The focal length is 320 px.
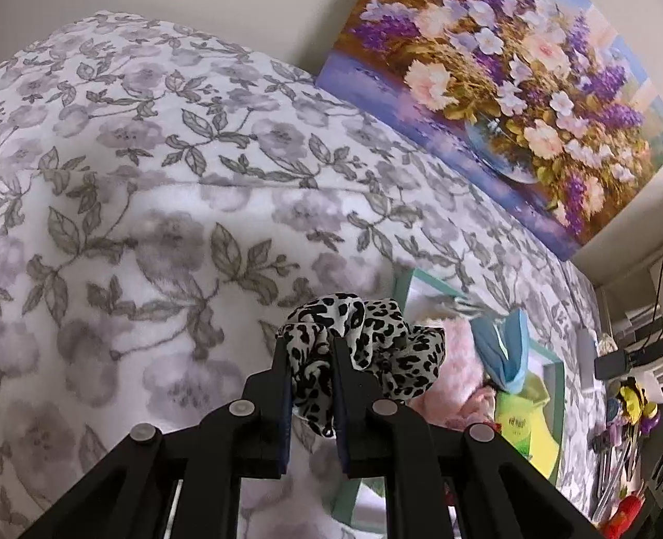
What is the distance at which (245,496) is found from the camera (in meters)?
0.175

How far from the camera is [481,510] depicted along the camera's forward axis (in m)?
0.045

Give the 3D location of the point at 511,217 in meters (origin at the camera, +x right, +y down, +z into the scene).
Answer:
(0.326, -0.092, 0.505)

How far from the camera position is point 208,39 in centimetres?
39.9

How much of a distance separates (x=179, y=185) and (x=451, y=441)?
0.269 meters

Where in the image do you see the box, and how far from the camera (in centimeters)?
(405, 288), 28.5 centimeters

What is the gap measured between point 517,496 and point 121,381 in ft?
0.742

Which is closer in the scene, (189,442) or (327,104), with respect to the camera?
(189,442)

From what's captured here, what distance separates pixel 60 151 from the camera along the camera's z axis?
0.219m

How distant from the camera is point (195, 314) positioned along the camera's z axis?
8.71 inches

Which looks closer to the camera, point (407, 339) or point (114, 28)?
point (407, 339)

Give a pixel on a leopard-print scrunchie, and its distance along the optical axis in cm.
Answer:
[376, 350], 13.0 cm

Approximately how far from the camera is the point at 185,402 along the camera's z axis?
0.623 ft

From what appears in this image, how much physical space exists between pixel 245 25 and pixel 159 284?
18.90 inches

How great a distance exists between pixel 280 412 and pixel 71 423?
0.618 ft

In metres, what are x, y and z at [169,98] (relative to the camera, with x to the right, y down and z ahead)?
(-0.191, -0.207, 0.307)

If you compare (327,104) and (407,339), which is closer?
(407,339)

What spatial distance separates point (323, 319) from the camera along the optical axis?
124 millimetres

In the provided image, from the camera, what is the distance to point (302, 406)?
10.5 cm
